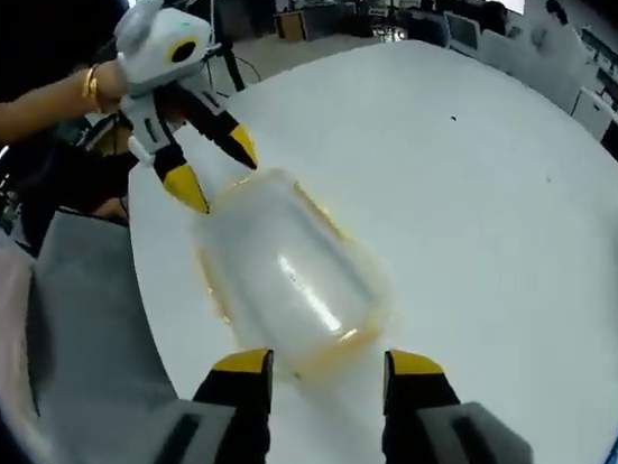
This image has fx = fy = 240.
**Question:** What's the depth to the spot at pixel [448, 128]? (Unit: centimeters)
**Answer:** About 32.8 centimeters

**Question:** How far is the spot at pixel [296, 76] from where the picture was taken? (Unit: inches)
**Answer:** About 21.3 inches

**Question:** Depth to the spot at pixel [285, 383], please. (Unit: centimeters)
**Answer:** About 18.5 centimeters

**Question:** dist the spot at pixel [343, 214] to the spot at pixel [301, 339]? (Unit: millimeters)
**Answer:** About 145 millimeters

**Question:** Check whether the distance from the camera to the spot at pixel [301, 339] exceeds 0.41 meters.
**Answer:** No

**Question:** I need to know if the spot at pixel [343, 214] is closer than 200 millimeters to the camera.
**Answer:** No

